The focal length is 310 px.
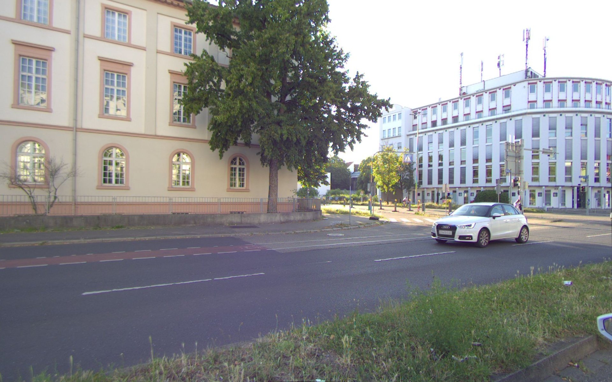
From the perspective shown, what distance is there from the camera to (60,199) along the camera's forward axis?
16373 millimetres

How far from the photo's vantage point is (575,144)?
5193 centimetres

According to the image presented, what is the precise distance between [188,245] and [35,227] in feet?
25.5

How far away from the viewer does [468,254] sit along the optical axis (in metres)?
8.35

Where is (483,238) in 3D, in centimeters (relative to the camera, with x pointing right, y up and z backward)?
(577, -145, -1036)

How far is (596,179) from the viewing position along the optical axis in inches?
2055

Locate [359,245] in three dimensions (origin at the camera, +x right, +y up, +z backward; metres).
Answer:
(1.59, -1.58, -9.79)

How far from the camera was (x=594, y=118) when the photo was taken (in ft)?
171

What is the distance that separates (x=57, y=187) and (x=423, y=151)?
6541 cm

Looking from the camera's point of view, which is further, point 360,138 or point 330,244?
point 360,138

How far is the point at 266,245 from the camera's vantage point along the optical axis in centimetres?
968

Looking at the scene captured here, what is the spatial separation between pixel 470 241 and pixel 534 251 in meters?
2.14

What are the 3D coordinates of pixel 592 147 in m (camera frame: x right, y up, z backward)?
(47.23, 7.27, -52.12)

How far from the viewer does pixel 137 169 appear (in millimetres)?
18050

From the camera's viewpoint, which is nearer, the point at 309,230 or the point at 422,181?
the point at 309,230

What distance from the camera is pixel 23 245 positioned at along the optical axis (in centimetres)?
941

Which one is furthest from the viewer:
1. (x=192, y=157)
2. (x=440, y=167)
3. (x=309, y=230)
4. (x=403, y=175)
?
(x=403, y=175)

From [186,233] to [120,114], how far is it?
9.67 metres

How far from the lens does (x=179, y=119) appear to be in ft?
63.5

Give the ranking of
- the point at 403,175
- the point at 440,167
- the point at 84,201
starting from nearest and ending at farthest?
the point at 84,201, the point at 440,167, the point at 403,175

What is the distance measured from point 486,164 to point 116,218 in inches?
2453

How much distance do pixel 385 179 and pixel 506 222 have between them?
144 feet
